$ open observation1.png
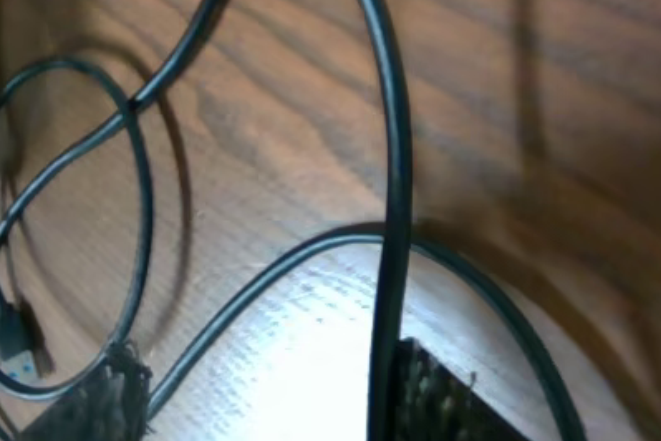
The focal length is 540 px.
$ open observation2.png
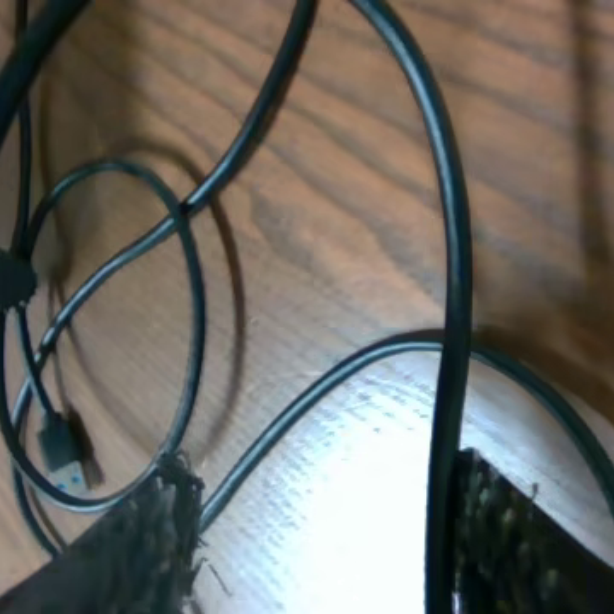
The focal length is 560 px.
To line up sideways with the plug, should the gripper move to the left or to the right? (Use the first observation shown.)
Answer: left
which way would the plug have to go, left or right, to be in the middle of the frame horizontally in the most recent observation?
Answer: right
